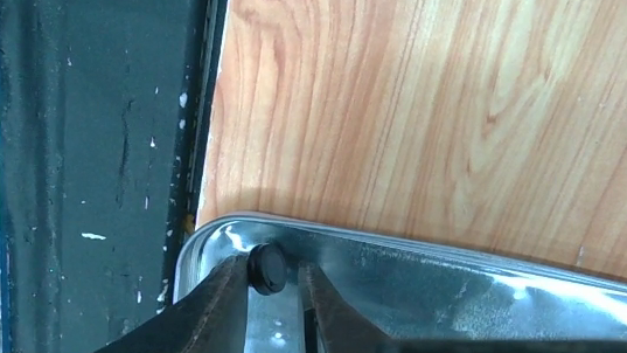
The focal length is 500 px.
The image puts the silver tray located at (431, 290) at a depth of 6.1 inches.
With respect to the gripper tips, the lateral displacement of the silver tray located at (431, 290) is 1.9 inches to the right.
